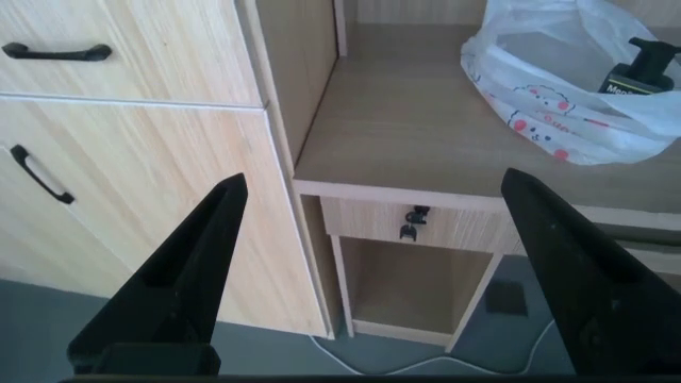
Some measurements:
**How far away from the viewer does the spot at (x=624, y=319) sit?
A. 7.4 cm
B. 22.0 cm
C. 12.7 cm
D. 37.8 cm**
A

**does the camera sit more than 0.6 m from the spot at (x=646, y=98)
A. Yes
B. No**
B

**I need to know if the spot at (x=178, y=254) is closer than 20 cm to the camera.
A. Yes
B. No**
A

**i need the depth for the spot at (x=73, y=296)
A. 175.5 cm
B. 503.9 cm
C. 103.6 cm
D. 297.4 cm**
C

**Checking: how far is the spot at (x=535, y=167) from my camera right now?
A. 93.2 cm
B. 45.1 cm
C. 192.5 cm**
B

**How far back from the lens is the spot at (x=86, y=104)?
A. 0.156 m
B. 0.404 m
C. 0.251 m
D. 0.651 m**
B

